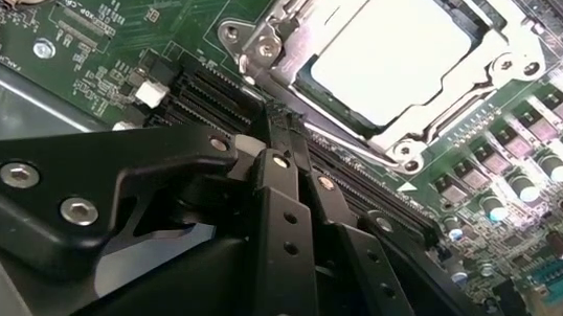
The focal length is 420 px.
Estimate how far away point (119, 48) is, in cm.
15.1
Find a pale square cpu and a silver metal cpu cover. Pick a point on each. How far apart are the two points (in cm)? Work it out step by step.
Pale square cpu: at (391, 48), depth ≈ 13.9 cm
Silver metal cpu cover: at (282, 7), depth ≈ 13.5 cm
Difference in the image plane ≈ 3.9 cm
Depth difference = 13.9 − 13.5 = 0.4 cm
Distance = √(difference in the image plane² + depth difference²) = √(3.9² + 0.4²) = 3.9 cm
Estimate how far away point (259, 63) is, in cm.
14.8
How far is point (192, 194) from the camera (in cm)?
10.7
